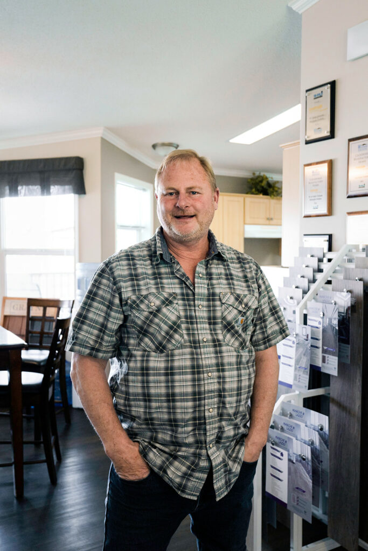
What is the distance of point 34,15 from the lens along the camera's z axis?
7.08 ft

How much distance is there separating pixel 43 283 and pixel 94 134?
175 cm

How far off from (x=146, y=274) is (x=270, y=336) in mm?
456

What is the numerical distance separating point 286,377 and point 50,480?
1721 millimetres

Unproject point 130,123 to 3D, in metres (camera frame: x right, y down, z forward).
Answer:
(-0.51, -1.45, 3.94)

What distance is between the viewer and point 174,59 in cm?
265

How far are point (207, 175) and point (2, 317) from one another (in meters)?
3.72

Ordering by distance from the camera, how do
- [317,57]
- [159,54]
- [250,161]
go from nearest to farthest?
[317,57], [159,54], [250,161]

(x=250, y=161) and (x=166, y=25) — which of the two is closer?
(x=166, y=25)

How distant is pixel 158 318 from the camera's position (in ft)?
3.81

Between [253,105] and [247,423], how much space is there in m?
2.89

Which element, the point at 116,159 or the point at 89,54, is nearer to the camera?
the point at 89,54

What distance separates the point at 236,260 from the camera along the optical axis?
1.35 meters

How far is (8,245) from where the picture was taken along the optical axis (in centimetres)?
478

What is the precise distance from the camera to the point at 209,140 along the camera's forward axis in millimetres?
4570

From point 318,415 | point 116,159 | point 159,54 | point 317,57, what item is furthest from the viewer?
point 116,159

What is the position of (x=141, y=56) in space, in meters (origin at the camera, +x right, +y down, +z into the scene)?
(-0.27, -1.38, 2.61)

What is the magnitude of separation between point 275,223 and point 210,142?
84.4 inches

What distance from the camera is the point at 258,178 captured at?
6.21 m

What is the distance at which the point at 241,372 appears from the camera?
122 centimetres

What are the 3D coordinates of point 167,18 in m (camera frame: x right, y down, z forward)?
(-0.08, -1.36, 2.17)

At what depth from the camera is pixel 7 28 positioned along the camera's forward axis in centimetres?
229

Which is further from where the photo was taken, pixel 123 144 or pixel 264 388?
pixel 123 144
